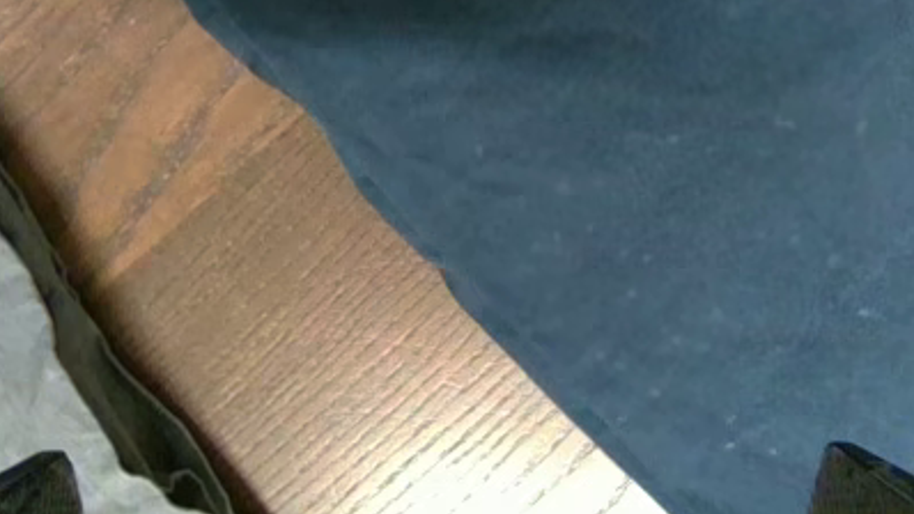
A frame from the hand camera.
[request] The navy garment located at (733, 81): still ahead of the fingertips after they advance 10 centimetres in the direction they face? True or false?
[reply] True.
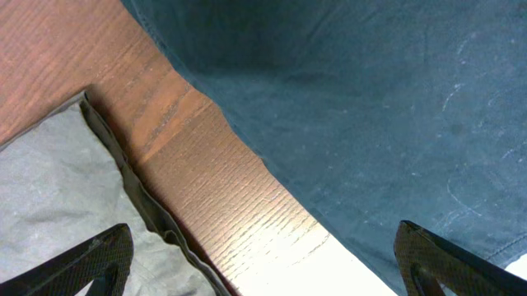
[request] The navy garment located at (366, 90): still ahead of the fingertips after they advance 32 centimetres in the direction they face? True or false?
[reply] False.
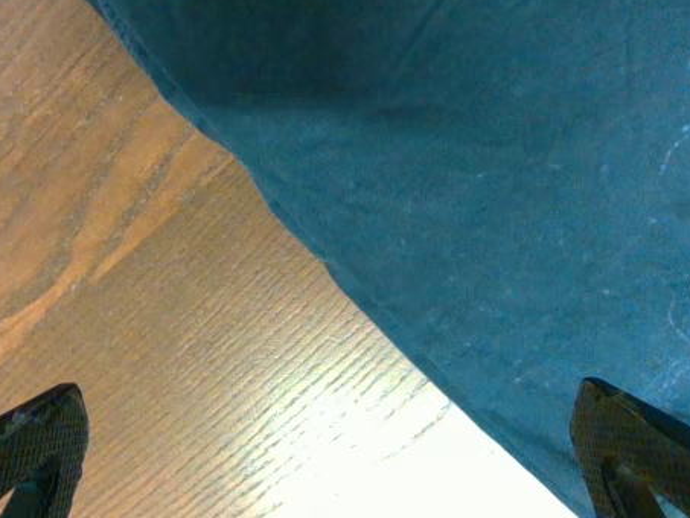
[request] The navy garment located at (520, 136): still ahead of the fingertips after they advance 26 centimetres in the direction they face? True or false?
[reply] False.
